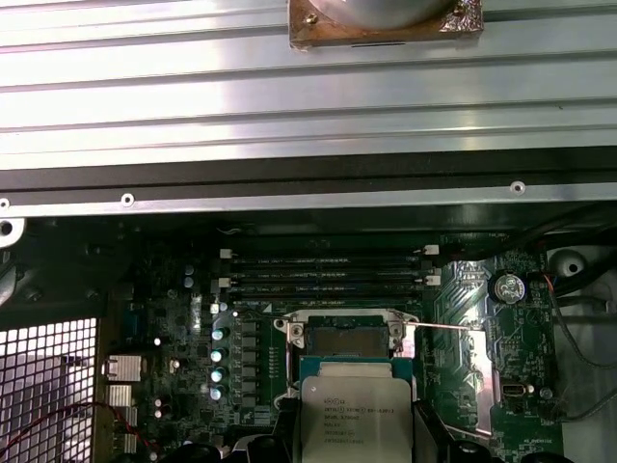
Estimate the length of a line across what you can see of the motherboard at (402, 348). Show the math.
Actual size ~ 29.4 cm
Endpoints: (133, 348), (553, 348)
Size in pixels = 553 - 133 = 420 px
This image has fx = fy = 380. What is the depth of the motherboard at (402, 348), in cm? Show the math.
Distance from the camera = focal length * actual size / size in pixels = 380 * 29.4 / 420 = 26.6 cm
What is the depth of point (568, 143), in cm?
29.7
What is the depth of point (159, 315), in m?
0.28
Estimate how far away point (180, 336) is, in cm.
28.1
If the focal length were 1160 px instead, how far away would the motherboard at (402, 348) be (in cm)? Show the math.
Distance from the camera = focal length * actual size / size in pixels = 1160 * 29.4 / 420 = 81.2 cm
